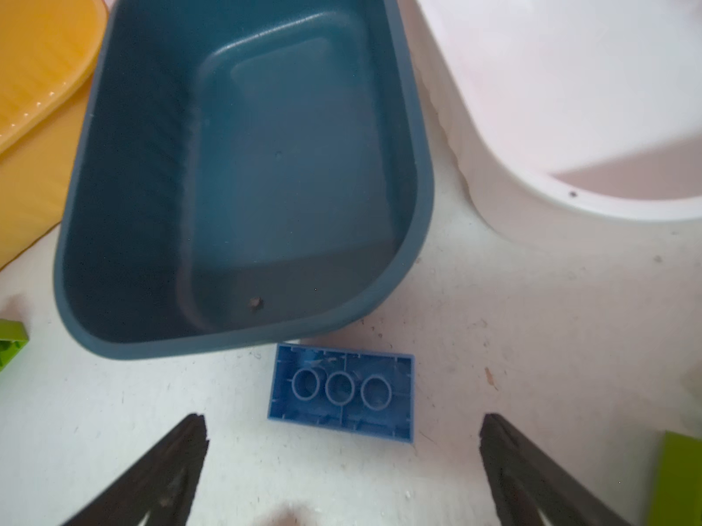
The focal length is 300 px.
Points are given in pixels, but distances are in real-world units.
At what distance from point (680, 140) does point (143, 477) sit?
24.9cm

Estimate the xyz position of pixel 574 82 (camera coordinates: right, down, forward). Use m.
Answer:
(0.127, -0.096, 0.172)

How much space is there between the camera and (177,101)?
0.211 m

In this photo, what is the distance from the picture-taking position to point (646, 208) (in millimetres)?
86

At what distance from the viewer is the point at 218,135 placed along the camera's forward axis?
0.213 m

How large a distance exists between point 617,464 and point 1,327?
35.3 cm

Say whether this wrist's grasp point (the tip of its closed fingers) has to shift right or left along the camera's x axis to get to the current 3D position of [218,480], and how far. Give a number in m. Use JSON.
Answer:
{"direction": "left", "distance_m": 0.064}

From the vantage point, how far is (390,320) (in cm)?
15.6

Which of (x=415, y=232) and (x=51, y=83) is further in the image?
(x=51, y=83)

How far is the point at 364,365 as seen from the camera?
0.451 feet

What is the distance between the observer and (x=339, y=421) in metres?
0.134

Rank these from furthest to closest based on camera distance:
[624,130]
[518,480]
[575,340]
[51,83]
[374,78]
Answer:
[51,83] → [374,78] → [624,130] → [575,340] → [518,480]

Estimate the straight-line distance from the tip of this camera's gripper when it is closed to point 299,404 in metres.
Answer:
0.050

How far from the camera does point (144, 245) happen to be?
0.163m

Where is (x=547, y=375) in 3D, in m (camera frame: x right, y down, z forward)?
(0.088, 0.047, 0.136)

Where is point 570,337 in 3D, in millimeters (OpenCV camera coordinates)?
(99, 32, 138)

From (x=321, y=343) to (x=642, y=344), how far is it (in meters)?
0.145

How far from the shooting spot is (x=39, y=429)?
178 millimetres

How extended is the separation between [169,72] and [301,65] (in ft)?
0.313

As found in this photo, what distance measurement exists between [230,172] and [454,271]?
0.158 metres

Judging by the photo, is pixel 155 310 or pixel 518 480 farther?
pixel 155 310

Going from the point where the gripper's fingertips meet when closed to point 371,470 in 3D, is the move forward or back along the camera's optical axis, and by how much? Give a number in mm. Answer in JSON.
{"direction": "forward", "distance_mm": 44}

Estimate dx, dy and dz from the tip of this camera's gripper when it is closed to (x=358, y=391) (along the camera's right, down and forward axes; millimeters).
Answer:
(8, 5, 42)

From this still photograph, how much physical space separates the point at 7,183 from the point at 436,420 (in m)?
0.285

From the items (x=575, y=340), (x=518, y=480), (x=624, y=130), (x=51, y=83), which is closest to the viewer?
(x=518, y=480)

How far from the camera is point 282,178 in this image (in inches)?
7.52

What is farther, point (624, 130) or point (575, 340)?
point (624, 130)
